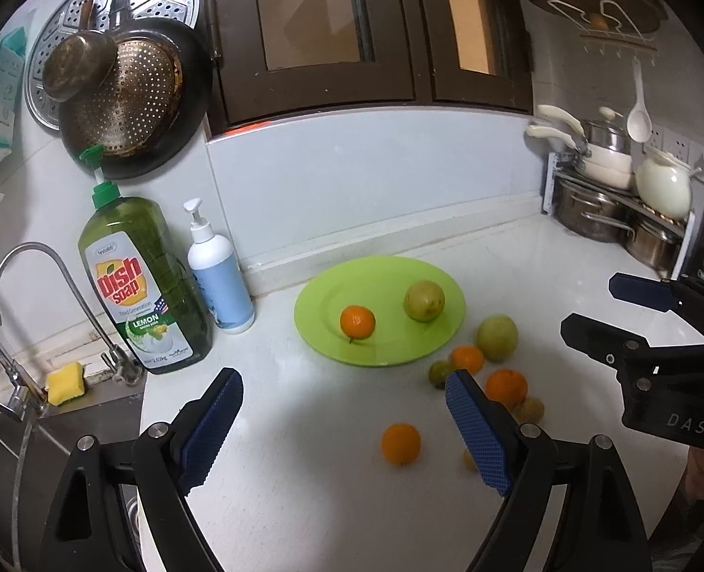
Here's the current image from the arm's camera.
What's the straight distance from the white pump bottle at (221, 280) over to the green plate at (385, 276) (cm)? Answer in a sentence.
Going straight from the white pump bottle at (221, 280) to the green plate at (385, 276) covers 23.7 centimeters.

What's the range from the camera to the point at (298, 105) (cm)? Answer in a sentence.
The point at (298, 105) sits 39.4 centimeters from the camera.

Is the yellow-green fruit at (424, 300) located more distant from the camera compared to the green plate at (385, 276)?
no

which one is more distant the white pump bottle at (221, 280) or the green dish soap bottle at (145, 285)
Answer in a sentence.
Of the pair the white pump bottle at (221, 280) and the green dish soap bottle at (145, 285), the one farther out is the white pump bottle.

How far does the point at (525, 136) lie from the point of view of this shot (cm)? Answer in a sentence.
From the lens, the point at (525, 136) is about 51.0 centimeters away.

need distance the green dish soap bottle at (145, 285) to the yellow-green fruit at (424, 300)
[cm] Answer in a sentence.
The actual distance between the green dish soap bottle at (145, 285) and the yellow-green fruit at (424, 300) is close to 31.3 centimeters.

